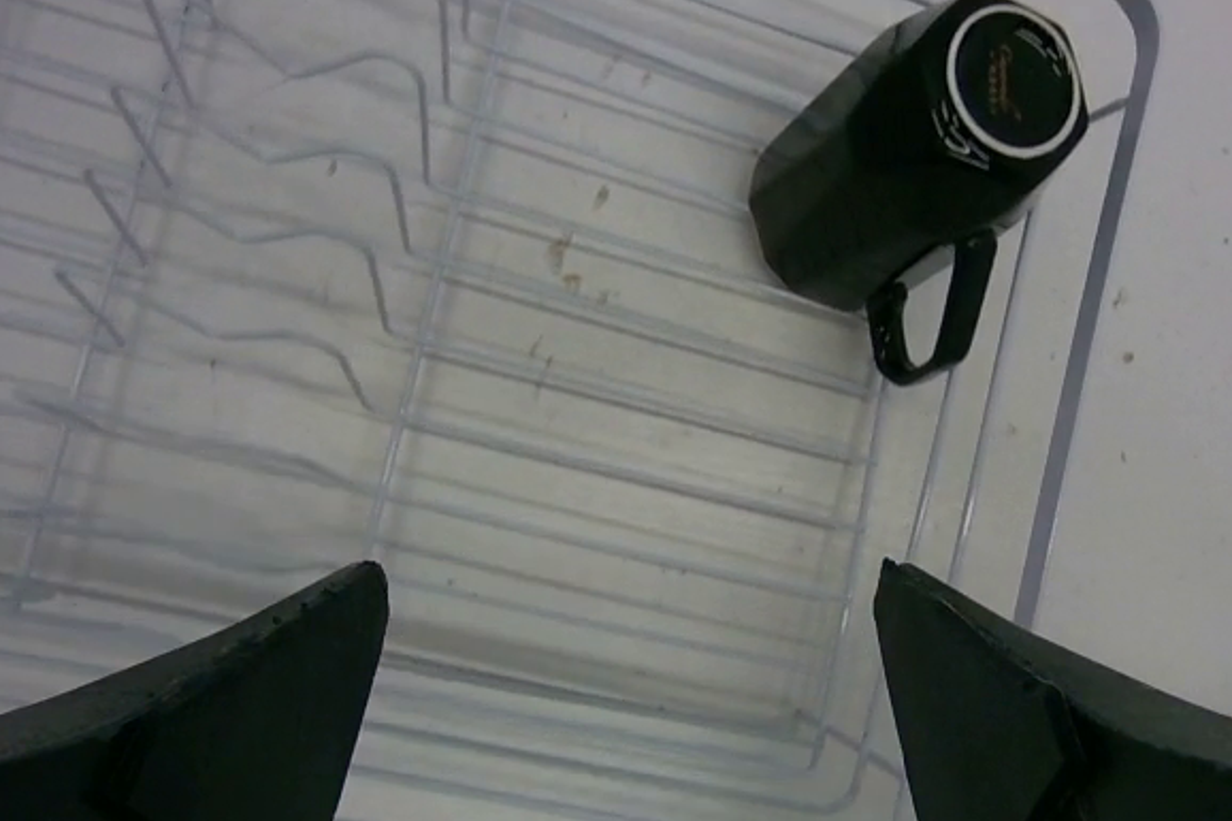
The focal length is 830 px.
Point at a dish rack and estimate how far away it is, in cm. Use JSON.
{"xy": [369, 265], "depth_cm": 33.0}
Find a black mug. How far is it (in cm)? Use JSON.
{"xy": [928, 143], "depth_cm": 24.5}
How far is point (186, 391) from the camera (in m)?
0.318
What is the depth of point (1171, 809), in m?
0.061
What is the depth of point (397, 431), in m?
0.329
